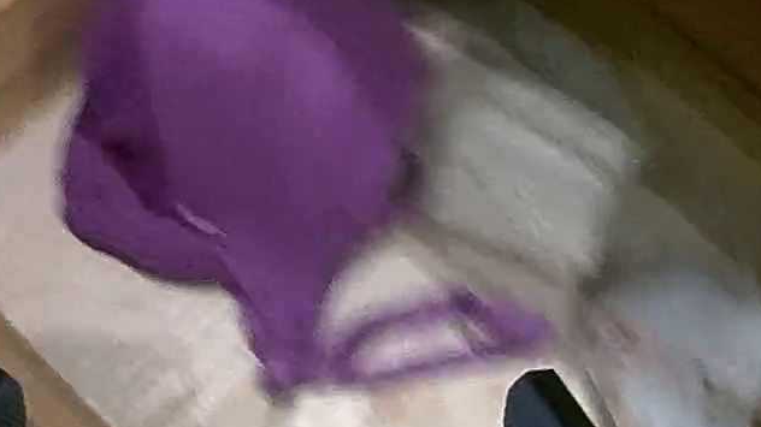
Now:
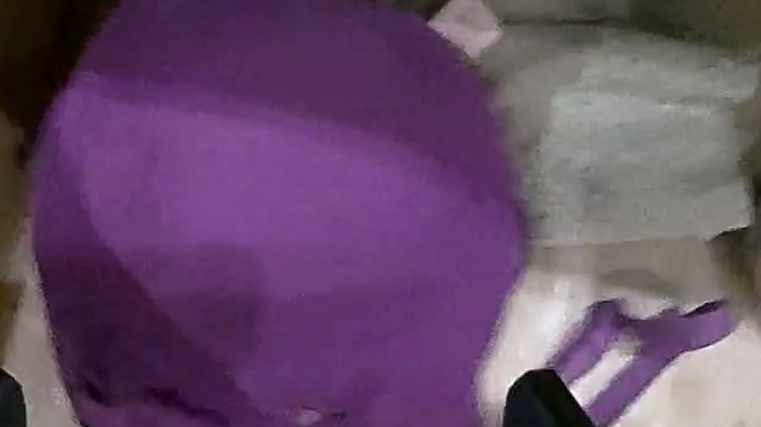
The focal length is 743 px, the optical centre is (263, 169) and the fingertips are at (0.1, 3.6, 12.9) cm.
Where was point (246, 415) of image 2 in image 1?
[162, 201]
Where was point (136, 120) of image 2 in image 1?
out of view
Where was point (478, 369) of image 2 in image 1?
[339, 274]
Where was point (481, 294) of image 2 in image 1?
[360, 209]
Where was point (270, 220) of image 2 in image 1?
[239, 63]
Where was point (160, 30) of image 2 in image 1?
out of view
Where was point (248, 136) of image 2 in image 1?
[269, 13]
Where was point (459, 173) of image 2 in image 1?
[380, 115]
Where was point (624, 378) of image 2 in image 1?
[451, 355]
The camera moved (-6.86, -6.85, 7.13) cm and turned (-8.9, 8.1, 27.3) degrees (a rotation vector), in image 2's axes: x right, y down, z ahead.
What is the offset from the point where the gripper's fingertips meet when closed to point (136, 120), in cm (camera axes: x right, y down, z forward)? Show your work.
In image 1: out of view, so can't triangulate
Depth ~ 15.9 cm
Right of the camera = (x - centre x) * depth / focal length = (136 - 263) * 15.9 / 743 = -2.7 cm
Down from the camera = (y - centre y) * depth / focal length = (120 - 169) * 15.9 / 743 = -1.0 cm
From the fingertips = (right, down, depth) - fingertips = (-2.7, -1.0, 15.9) - (0.1, 3.6, 12.9) = (-2.8, -4.6, 3.0) cm
Would the fingertips close on that exact spot? no
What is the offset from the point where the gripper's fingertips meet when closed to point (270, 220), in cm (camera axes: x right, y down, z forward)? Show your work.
In image 1: (239, 63)
Lens distortion: small
Corrected for the turn = (239, 63) rotated by (8.9, -8.1, -27.3) degrees = (57, -8)
Shift in y = -8 - 220 = -228 px
Pixels from centre = -8 - 169 = -177 px
Depth = (focal length * move down - pixels from centre * move ahead) / shift = (743 * (-6.85) - (-177) * 7.13) / (-228) = (-5089.55 - (-1262.01)) / (-228) = -3827.54 / (-228) = 16.8 cm
Right of the camera = (x - centre x) * depth / focal length = (270 - 263) * 16.8 / 743 = 0.2 cm
Down from the camera = (y - centre y) * depth / focal length = (220 - 169) * 16.8 / 743 = 1.2 cm
From the fingertips = (right, down, depth) - fingertips = (0.2, 1.2, 16.8) - (0.1, 3.6, 12.9) = (0.1, -2.4, 3.9) cm
Would the fingertips close on that exact spot? no
